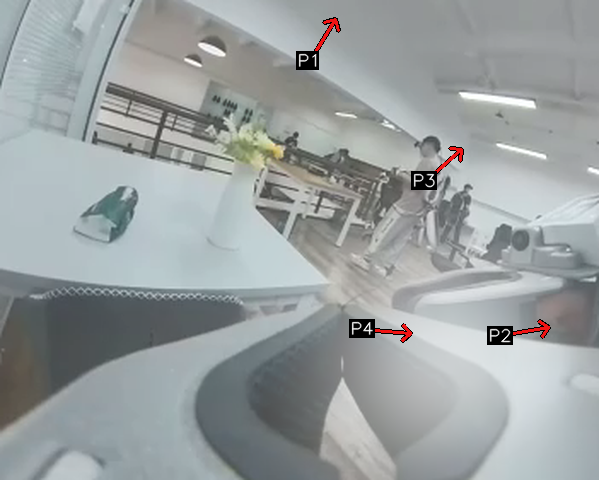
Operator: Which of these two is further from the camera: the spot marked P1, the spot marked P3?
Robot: The spot marked P3.
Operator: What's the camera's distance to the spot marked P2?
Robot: 0.1 m.
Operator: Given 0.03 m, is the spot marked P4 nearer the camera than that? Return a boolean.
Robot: False
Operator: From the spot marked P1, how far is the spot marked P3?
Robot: 4.1 m.
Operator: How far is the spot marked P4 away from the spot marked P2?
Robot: 0.1 m.
